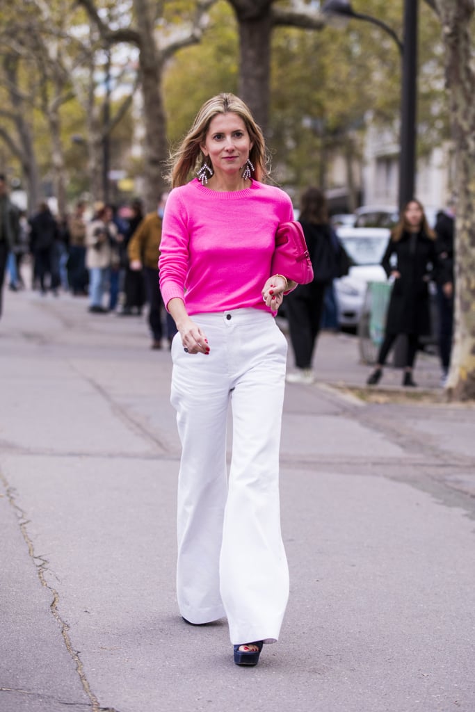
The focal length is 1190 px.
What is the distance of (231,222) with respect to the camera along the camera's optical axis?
13.5ft

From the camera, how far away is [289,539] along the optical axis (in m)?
5.79

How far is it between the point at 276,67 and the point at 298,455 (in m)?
38.4

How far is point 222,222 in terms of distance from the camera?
4.12m

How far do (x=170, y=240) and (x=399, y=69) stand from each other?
119ft

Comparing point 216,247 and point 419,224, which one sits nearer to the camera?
point 216,247

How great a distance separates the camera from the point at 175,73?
59.7 meters

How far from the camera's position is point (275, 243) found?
4.23 meters

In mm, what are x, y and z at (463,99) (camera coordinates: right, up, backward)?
(1983, 2254, -10469)

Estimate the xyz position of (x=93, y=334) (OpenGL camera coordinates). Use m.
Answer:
(-2.00, 0.29, -16.55)

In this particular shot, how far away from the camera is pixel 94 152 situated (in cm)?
3428

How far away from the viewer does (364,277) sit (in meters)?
17.9

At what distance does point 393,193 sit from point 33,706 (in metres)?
63.1

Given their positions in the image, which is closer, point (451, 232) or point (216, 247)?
point (216, 247)

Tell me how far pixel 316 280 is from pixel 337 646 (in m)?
7.63

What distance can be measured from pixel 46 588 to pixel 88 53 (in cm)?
2323

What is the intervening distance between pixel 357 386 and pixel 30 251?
15.3m

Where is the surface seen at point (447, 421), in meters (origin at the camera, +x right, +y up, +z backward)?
(1.71, -0.53, -9.70)

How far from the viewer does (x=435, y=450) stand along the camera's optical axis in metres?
8.45

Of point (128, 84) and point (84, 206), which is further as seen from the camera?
point (128, 84)

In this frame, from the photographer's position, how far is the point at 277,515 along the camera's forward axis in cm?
404

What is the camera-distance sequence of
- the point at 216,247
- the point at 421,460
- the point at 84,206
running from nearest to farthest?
the point at 216,247 < the point at 421,460 < the point at 84,206

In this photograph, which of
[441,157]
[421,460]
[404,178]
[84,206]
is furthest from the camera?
[441,157]
